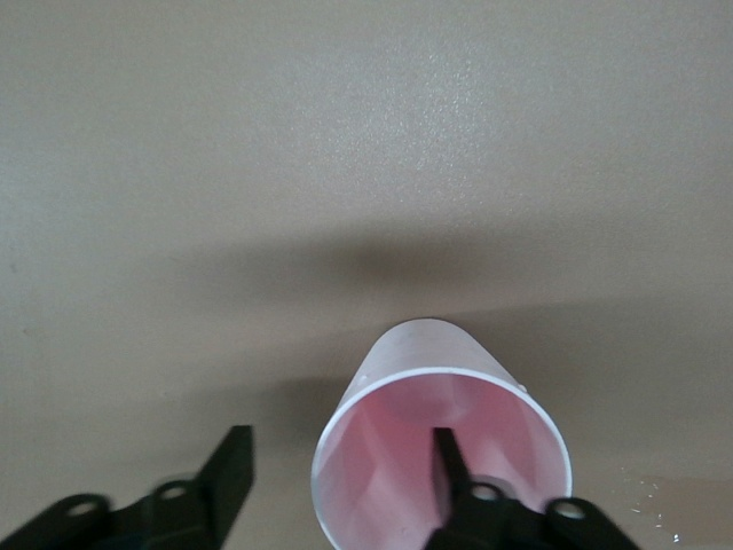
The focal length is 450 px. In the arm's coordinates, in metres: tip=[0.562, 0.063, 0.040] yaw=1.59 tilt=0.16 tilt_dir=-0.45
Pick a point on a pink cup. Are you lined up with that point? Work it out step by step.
Pink cup: pixel (395, 458)
Spot straight below the gripper: (342, 447)
Offset right in the picture ≈ 0.020 m
Offset up in the picture ≈ -0.016 m
Picture right, in the arm's axes = (cos(yaw), sin(yaw)) = (cos(1.59), sin(1.59)) = (-0.019, 1.000)
Picture up, in the arm's axes = (-sin(yaw), cos(yaw)) = (-1.000, -0.019)
Move = offset right × picture right + offset up × picture up = 0.020 × (-0.019, 1.000) + (-0.016) × (-1.000, -0.019) = (0.016, 0.020) m
New position = tip + move = (0.562, 0.063) + (0.016, 0.020) = (0.578, 0.083) m
Distance to move = √(0.016² + 0.020²) = 0.026 m
Lined up (within 0.02 m)? 0.026 ≥ 0.02, so no
